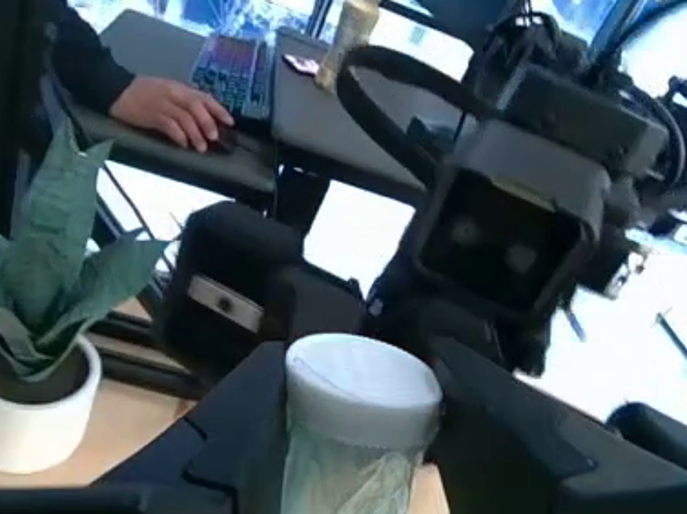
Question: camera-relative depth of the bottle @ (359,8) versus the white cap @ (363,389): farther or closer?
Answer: Farther

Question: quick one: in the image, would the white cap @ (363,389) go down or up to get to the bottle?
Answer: Up

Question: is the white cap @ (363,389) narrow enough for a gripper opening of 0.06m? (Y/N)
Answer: Y

